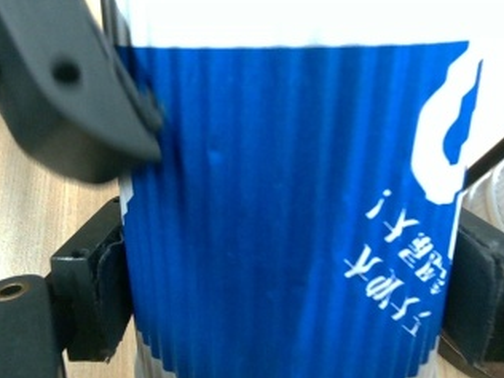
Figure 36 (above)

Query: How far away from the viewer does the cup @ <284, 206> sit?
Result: 50mm
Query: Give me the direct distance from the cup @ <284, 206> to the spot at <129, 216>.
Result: 29mm
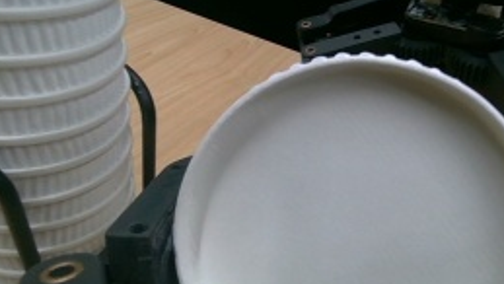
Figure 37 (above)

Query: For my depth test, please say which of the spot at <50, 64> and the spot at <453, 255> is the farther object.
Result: the spot at <50, 64>
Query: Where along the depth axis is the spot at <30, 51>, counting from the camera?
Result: 141mm
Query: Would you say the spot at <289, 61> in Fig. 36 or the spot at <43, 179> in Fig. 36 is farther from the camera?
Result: the spot at <43, 179> in Fig. 36
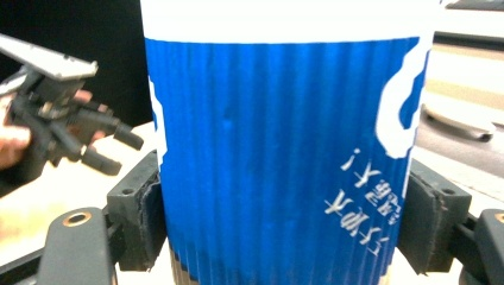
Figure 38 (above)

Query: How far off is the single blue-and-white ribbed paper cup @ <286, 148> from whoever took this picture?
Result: 47mm
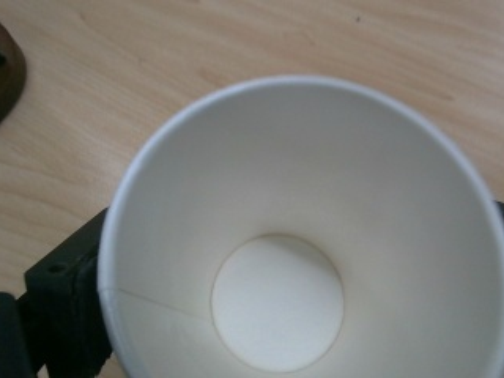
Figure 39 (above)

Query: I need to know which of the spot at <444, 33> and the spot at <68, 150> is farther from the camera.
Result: the spot at <444, 33>
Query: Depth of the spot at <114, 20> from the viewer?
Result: 221mm
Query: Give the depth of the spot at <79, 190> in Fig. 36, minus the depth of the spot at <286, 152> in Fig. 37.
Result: 101mm
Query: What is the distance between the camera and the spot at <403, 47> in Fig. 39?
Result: 215mm
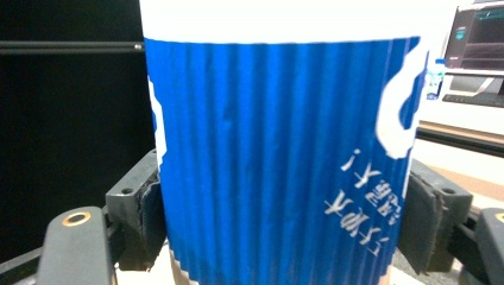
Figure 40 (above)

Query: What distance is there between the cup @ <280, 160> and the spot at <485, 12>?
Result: 1929mm
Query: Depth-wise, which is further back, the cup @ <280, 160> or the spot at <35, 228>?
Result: the spot at <35, 228>
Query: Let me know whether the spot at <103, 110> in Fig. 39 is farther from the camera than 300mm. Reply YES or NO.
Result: NO
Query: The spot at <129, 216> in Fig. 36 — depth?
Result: 62mm
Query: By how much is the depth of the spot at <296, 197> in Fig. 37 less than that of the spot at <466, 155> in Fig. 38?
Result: 1400mm
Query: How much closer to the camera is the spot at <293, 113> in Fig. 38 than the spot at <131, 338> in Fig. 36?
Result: 95mm
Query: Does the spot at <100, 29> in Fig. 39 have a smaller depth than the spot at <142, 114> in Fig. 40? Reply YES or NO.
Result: YES
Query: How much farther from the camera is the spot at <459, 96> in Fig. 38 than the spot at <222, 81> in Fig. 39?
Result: 1063mm
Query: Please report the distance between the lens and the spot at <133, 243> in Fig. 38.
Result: 66mm
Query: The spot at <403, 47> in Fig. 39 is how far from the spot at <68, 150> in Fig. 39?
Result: 208mm
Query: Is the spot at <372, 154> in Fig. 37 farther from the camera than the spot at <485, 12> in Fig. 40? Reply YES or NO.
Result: NO
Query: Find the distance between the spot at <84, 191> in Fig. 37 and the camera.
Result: 182mm
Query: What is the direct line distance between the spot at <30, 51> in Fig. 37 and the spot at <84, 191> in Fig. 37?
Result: 63mm
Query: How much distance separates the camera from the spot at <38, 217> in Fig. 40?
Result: 976mm
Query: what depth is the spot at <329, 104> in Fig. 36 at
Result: 45mm
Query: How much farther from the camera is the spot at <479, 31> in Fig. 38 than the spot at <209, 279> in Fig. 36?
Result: 1061mm
